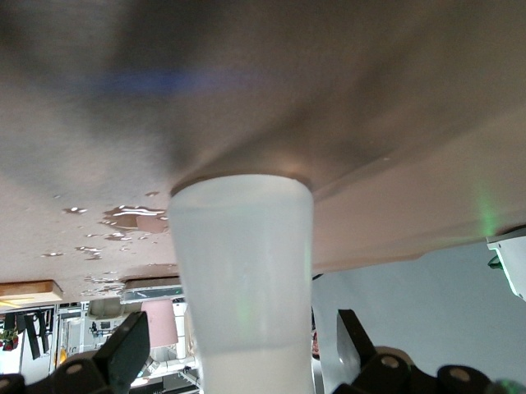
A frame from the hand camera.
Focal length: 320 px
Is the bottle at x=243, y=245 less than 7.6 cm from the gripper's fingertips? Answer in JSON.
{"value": true}
